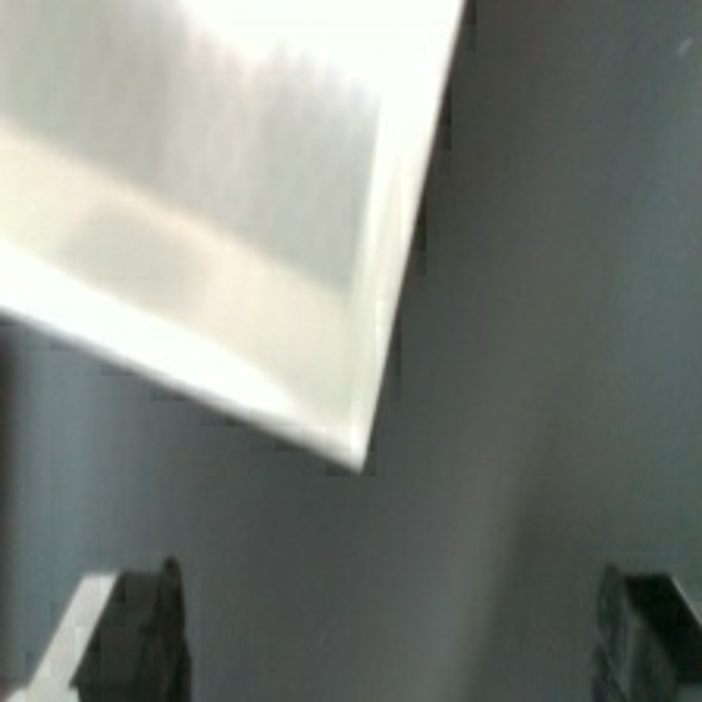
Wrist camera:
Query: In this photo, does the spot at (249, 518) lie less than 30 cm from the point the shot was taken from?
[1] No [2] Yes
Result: 2
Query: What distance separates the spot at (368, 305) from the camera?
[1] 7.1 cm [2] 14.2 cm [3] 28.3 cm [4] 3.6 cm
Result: 2
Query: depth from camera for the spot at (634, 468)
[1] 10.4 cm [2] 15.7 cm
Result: 2
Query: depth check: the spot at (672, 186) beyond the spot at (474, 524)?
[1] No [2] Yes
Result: 1
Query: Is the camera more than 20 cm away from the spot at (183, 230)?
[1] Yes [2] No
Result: 2
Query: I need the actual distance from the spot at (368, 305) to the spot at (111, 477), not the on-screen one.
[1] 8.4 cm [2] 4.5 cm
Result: 1
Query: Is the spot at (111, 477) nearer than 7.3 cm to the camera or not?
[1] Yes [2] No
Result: 2
